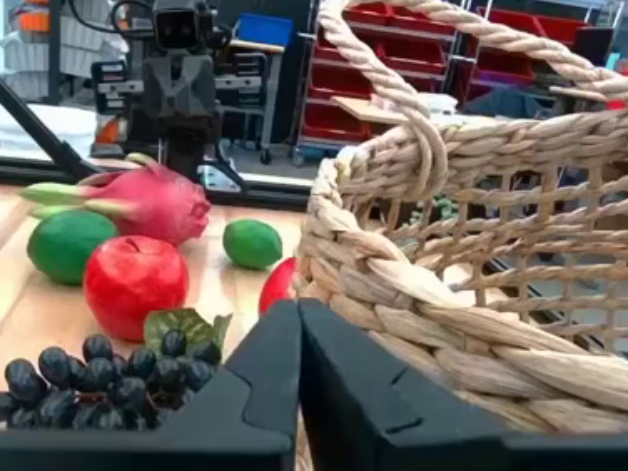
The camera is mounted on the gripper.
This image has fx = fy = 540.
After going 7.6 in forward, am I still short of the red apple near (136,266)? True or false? True
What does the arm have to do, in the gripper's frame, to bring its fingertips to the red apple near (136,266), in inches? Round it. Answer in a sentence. It's 3 in left, 4 in down and 10 in forward.
